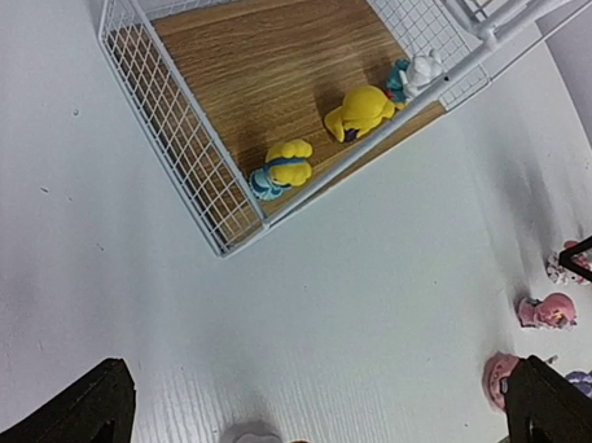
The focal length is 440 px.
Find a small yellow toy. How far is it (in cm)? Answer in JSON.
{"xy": [367, 105], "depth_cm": 33.8}
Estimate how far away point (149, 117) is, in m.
0.306
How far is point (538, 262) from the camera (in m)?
0.472
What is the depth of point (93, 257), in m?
0.252
